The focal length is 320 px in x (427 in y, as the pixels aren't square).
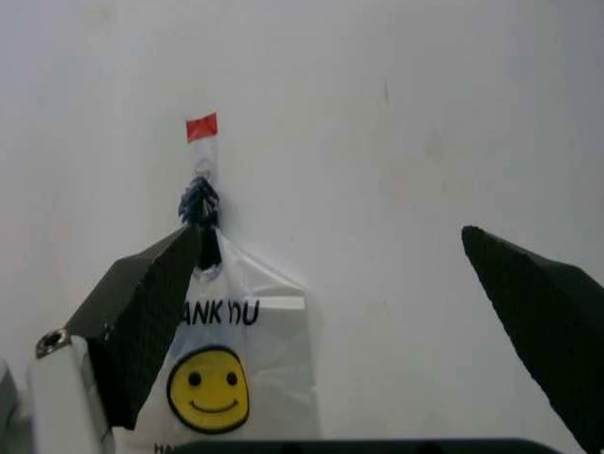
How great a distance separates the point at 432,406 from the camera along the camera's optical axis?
0.383 m

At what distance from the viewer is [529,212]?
1.214ft

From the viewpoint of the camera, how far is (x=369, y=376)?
15.76 inches

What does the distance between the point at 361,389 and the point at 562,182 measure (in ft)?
0.981

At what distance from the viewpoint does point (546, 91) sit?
1.218ft

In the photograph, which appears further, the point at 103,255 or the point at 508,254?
the point at 103,255

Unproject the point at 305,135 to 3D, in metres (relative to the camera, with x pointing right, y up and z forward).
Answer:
(0.004, 0.094, 0.433)

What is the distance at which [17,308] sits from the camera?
0.531 metres

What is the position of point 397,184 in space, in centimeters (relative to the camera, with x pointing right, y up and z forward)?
(12.2, 4.1, 40.4)

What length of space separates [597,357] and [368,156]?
35.5cm

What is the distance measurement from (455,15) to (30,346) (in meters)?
0.756

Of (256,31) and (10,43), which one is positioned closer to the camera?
(256,31)

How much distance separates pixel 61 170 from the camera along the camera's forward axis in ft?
1.718

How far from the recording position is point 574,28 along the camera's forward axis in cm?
36.7

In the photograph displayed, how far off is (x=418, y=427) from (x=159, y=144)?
18.43 inches

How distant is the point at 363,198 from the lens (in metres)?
0.412

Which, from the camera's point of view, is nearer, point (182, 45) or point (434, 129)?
point (434, 129)
